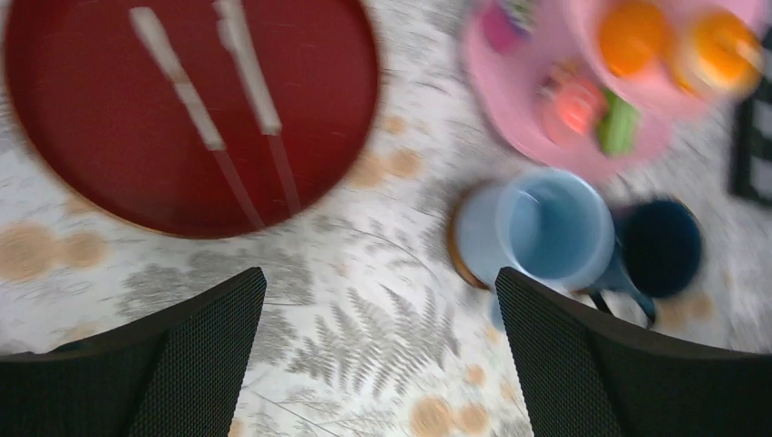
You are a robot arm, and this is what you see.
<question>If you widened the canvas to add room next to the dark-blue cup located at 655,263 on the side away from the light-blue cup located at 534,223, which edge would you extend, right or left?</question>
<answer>right</answer>
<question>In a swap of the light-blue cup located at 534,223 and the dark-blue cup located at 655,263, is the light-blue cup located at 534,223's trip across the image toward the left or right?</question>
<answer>right</answer>
